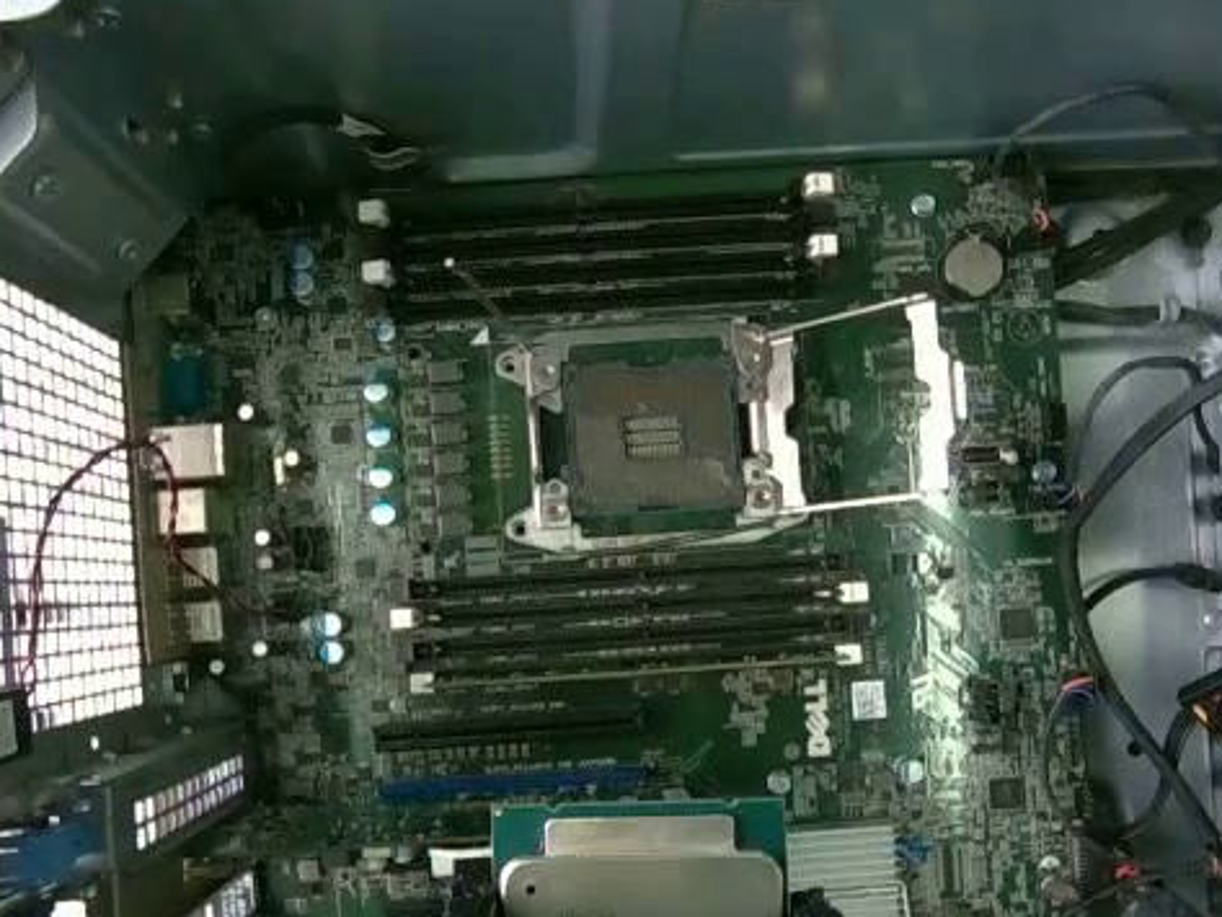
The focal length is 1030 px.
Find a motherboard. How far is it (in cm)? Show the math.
Pixel: (629, 489)
Opposite edges: (179, 605), (1058, 593)
Size in the image = sqrt((1058 - 179)**2 + (605 - 593)**2) = 879 px
Real size ~ 30.0 cm
Depth = focal length * real size / size in the image = 1030 * 30.0 / 879 = 35.2 cm
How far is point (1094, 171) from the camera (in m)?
0.370
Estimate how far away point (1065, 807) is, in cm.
35.6
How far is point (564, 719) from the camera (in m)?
0.352
